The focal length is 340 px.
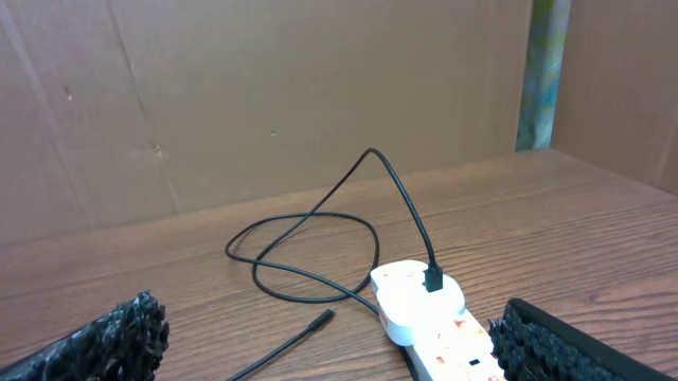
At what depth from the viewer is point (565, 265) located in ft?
1.202

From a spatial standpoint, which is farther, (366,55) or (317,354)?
(366,55)

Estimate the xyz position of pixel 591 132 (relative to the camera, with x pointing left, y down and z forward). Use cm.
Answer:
(-43.7, -9.7, 58.1)

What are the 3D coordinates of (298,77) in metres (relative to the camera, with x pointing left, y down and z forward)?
(0.061, -0.183, 0.562)

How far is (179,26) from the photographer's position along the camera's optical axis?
0.509 m

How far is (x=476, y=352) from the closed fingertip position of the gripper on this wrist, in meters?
0.212

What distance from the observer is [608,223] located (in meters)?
0.423

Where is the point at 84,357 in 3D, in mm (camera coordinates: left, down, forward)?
(48, 32, 64)

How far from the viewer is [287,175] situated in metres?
0.620

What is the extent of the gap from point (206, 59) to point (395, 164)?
36.8 centimetres

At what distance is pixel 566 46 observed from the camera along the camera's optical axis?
1.994 feet

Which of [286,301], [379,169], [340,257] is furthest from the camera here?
[379,169]

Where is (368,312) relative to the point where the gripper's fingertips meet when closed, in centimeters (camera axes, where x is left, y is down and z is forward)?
(-3.2, 8.8, 24.7)

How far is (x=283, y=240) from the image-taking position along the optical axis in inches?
19.07

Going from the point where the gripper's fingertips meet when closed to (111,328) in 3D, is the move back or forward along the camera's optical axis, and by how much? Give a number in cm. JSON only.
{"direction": "back", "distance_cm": 2.2}

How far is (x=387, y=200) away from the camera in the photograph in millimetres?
552

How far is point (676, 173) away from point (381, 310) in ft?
1.574

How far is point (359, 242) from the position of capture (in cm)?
45.5

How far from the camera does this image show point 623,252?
374 millimetres

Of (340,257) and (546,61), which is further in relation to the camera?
(546,61)

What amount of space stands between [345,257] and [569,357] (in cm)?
36.7

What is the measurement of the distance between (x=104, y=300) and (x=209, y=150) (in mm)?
270

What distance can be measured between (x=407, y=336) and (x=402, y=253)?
0.162m

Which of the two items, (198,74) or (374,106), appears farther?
(374,106)

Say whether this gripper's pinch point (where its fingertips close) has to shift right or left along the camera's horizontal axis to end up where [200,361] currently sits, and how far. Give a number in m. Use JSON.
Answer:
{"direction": "left", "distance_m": 0.124}

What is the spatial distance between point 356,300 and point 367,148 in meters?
0.327

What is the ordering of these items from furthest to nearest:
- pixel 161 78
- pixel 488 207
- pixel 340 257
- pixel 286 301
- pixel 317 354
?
pixel 161 78, pixel 488 207, pixel 340 257, pixel 286 301, pixel 317 354
